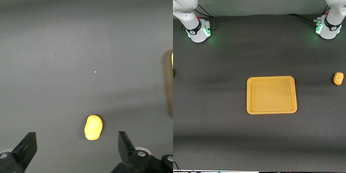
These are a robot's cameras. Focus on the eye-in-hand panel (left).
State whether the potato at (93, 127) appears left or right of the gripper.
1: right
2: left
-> 1: right
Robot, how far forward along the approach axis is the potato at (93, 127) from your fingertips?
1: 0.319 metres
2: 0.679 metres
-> 1: 0.319 metres
